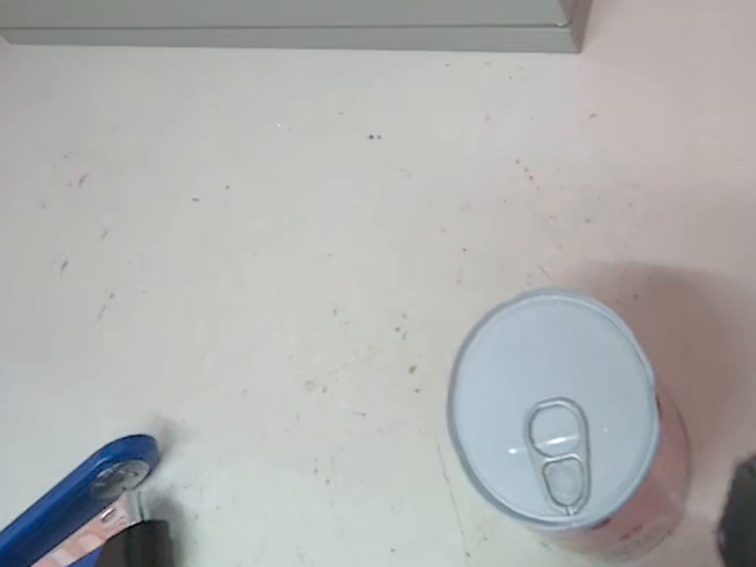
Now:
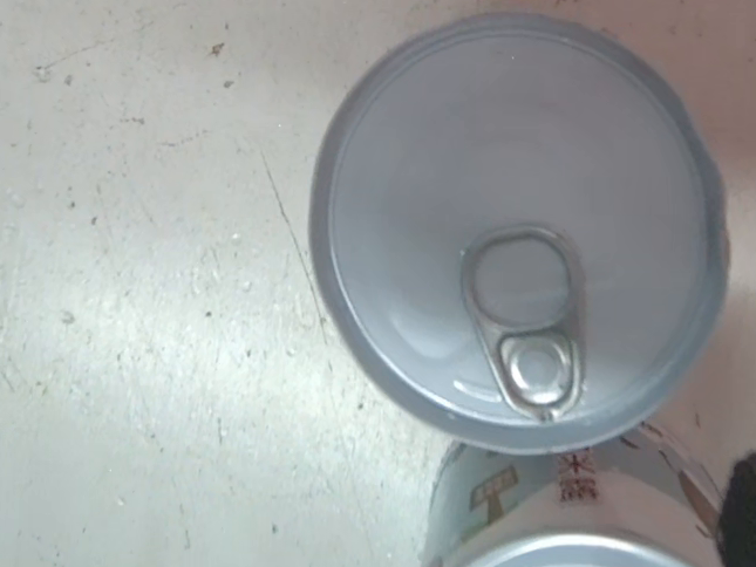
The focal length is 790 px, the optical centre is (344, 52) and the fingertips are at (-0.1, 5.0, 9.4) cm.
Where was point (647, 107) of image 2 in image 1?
[617, 328]
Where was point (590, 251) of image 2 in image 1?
[591, 412]
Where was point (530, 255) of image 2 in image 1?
[559, 416]
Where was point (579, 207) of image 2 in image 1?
[584, 388]
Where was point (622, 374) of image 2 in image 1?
[611, 484]
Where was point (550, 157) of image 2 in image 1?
[568, 362]
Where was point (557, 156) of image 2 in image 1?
[572, 361]
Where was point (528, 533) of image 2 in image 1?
out of view
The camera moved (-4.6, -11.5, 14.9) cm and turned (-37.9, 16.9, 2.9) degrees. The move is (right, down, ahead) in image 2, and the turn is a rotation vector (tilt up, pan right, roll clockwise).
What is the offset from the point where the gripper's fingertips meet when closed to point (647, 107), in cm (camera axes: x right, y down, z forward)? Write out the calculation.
Same point in image 1: (617, 328)
Lens distortion: small, but non-square pixels can throw off triangulation
Depth ≈ 13.9 cm
Right of the camera = (x - centre x) · depth / focal length = (647 - 344) · 13.9 / 790 = 5.3 cm
Down from the camera = (y - centre y) · depth / focal length = (107 - 52) · 13.9 / 790 = 1.0 cm
Offset = (right, down, depth) - fingertips = (5.3, 1.0, 13.9) - (-0.1, 5.0, 9.4) = (5.4, -4.0, 4.5) cm
Would the fingertips close on that exact spot? no
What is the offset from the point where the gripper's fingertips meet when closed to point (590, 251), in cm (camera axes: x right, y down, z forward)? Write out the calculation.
Same point in image 1: (591, 412)
Lens distortion: small
With the camera's turn undone = (591, 412) rotated by (37.9, -16.9, -2.9) degrees = (338, -149)
Disparity in y = -149 - 251 = -400 px
Pixels from centre = -149 - 52 = -201 px
Depth = (focal length · move down - pixels from centre · move ahead) / disparity = (790 · (-11.5) - (-201) · 14.9) / (-400) = (-9085 - (-2994.9)) / (-400) = -6090.1 / (-400) = 15.2 cm
Right of the camera ≈ 4.8 cm
Down from the camera ≈ 3.6 cm
Offset = (right, down, depth) - fingertips = (4.8, 3.6, 15.2) - (-0.1, 5.0, 9.4) = (4.9, -1.4, 5.8) cm
Would the fingertips close on that exact spot? no
